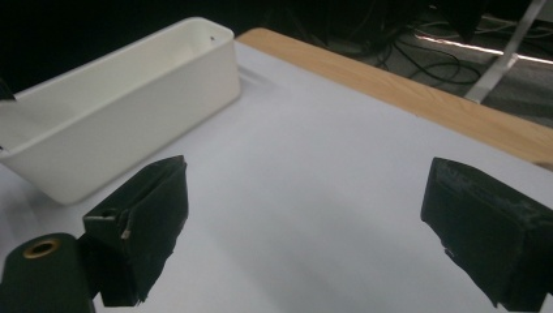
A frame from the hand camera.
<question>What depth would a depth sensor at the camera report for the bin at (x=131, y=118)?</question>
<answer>I'd estimate 31 cm.</answer>
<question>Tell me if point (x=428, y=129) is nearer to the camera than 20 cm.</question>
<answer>no</answer>
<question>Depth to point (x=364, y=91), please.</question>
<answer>It's about 44 cm away.</answer>
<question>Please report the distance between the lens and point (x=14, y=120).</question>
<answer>About 31 cm.</answer>
